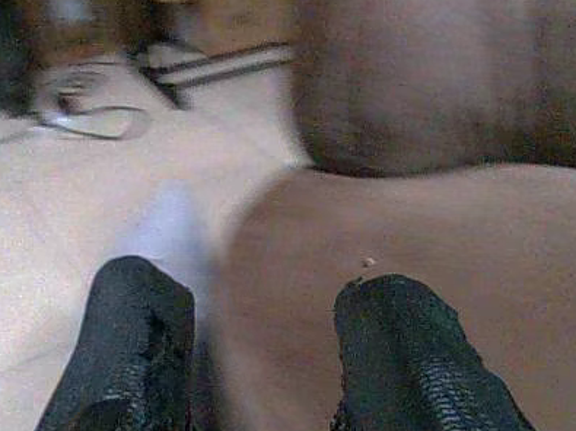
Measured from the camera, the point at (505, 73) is 637 millimeters away.
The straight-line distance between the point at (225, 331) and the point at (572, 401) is 253 millimeters.
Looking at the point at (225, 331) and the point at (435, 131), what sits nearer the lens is the point at (225, 331).
